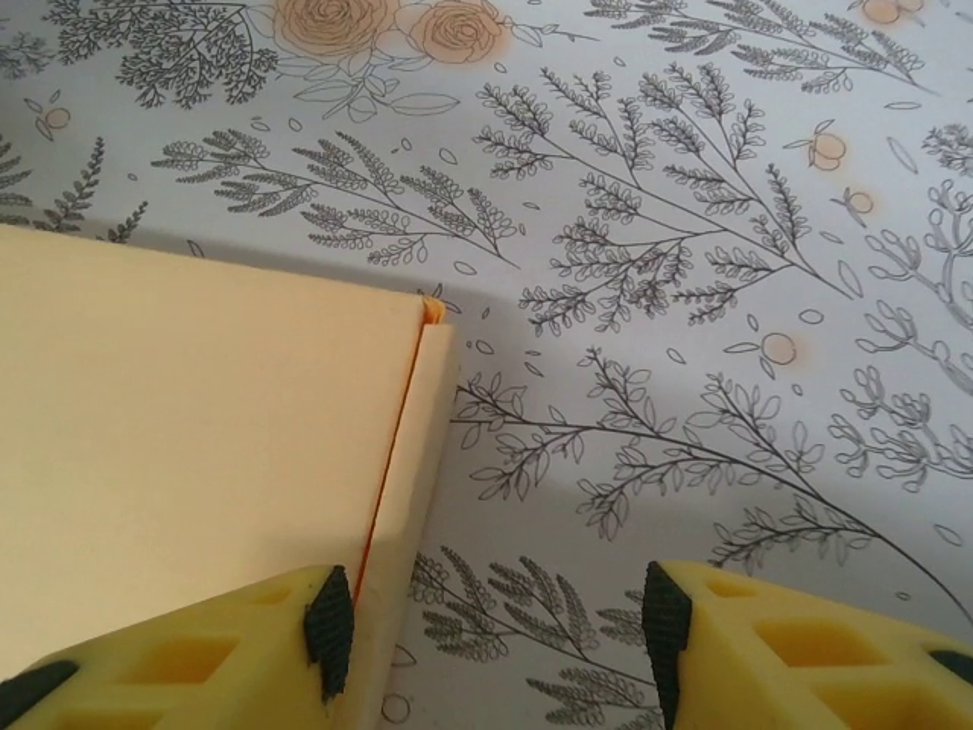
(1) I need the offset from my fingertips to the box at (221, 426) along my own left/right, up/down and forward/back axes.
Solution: Left 5.4 cm, up 1.1 cm, forward 3.2 cm.
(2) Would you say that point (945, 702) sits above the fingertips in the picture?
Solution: No.
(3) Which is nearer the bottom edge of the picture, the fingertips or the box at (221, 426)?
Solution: The fingertips.
